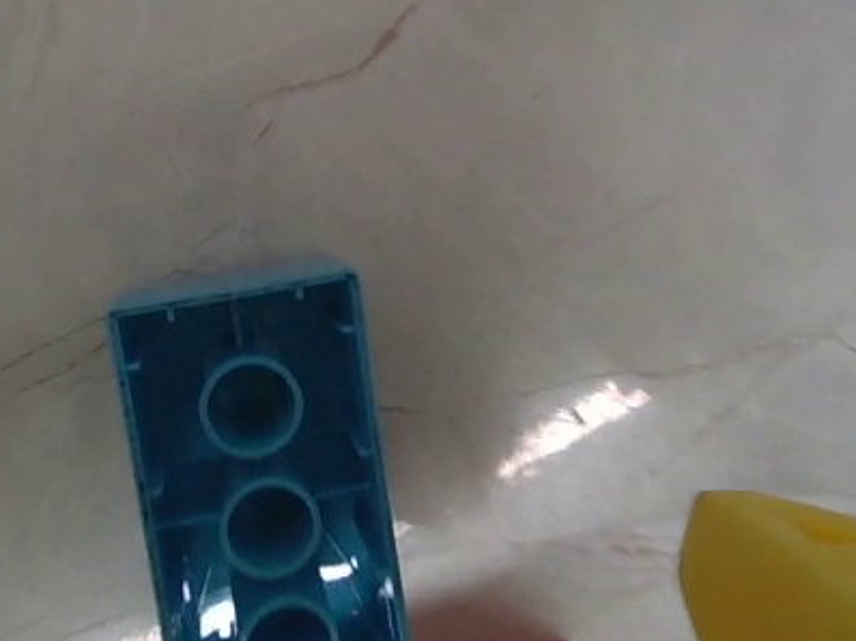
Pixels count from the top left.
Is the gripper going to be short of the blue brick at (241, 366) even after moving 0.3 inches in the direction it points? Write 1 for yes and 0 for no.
1
